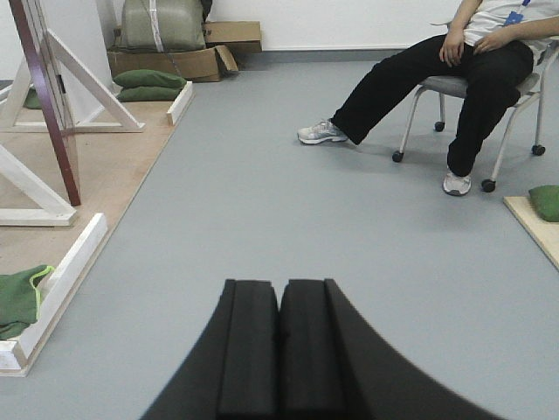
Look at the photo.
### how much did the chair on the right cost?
Can't tell the chair's price from a photo.

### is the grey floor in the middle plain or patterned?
It's plain, with no obvious pattern.

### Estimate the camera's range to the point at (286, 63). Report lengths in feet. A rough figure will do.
Approx. 13 feet

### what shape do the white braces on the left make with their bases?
They slope down to their bases, making a triangular shape.

